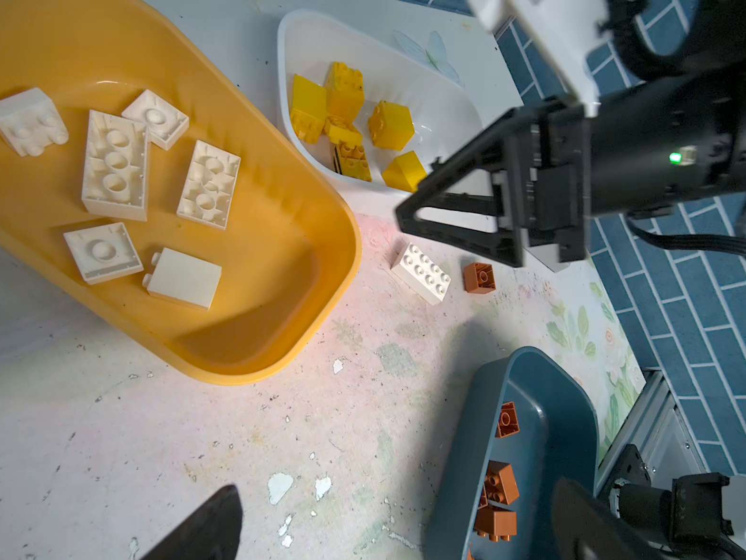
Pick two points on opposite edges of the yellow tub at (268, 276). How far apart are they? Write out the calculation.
Physical span: about 17.0 cm
Edges: (53, 282), (211, 63)
Span in the image = sqrt((211 - 53)^2 + (282 - 63)^2) = 270 px
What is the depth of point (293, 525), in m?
0.250
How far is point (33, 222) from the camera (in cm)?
20.7
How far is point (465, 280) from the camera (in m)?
0.409
